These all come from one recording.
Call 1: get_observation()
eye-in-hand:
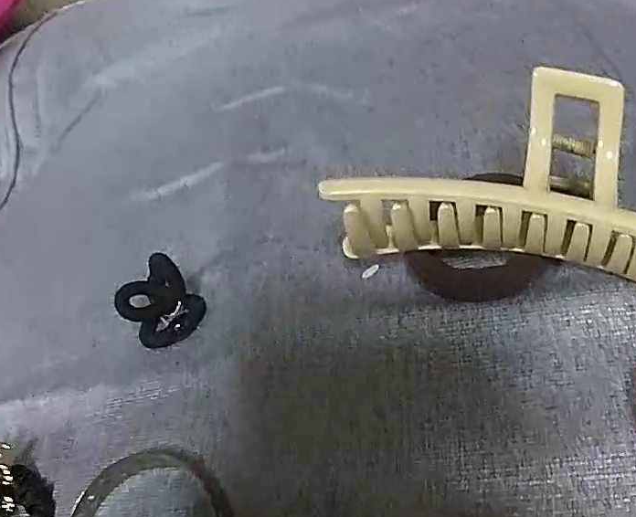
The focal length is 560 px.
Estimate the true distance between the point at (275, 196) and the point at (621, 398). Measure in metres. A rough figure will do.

0.15

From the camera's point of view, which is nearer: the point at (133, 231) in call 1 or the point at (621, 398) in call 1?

point at (621, 398) in call 1

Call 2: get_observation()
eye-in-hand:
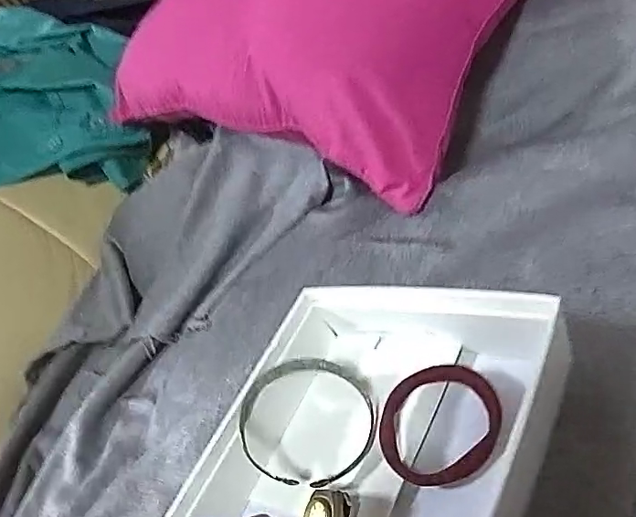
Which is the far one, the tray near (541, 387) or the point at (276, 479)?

point at (276, 479)

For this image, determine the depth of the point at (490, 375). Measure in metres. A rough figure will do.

0.24

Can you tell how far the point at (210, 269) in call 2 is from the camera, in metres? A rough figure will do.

0.48

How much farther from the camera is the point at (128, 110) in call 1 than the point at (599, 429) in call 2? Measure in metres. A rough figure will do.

0.19

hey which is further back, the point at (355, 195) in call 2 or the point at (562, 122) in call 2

point at (355, 195) in call 2

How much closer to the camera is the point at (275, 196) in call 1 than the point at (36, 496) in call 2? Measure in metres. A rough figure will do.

0.14

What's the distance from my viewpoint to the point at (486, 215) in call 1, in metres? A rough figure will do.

0.14

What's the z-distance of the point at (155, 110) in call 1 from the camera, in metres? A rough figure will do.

0.36

